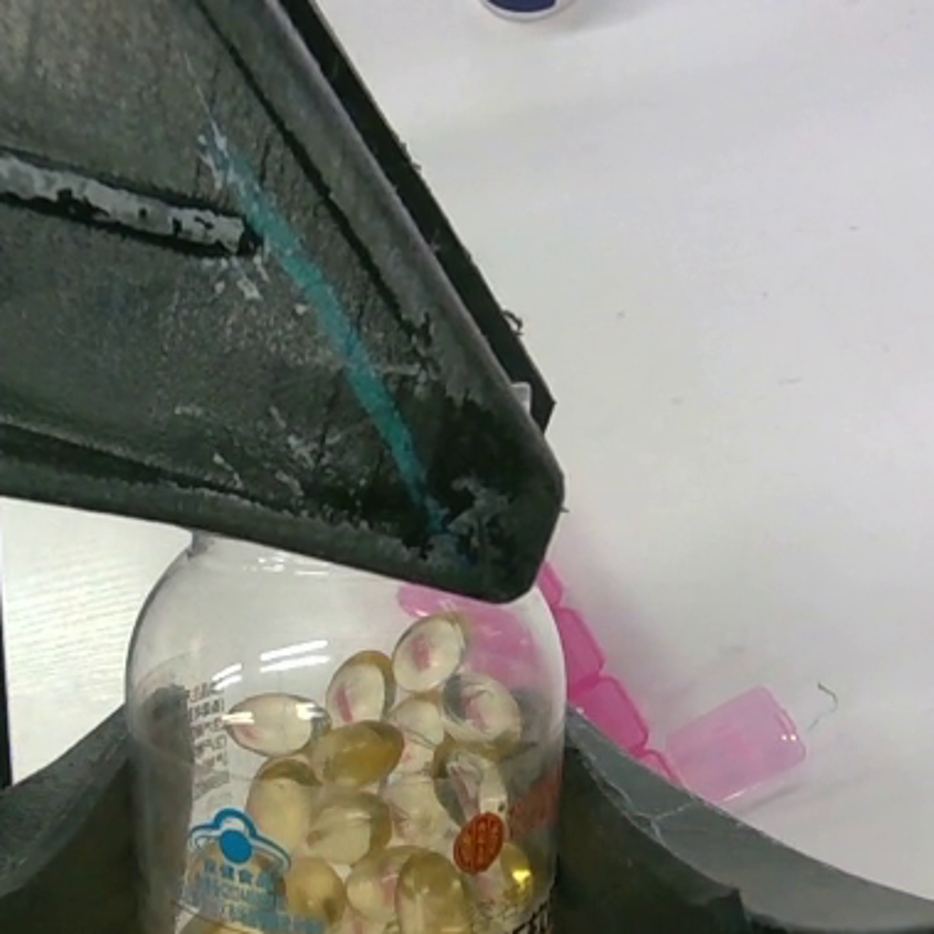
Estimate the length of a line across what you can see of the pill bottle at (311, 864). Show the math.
Real size ≈ 4.5 cm
Edges: (141, 857), (553, 876)
Size in the image = √((553 - 141)² + (876 - 857)²) = 412 px
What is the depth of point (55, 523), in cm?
39.4
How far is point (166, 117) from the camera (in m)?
0.08
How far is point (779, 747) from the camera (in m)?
0.32
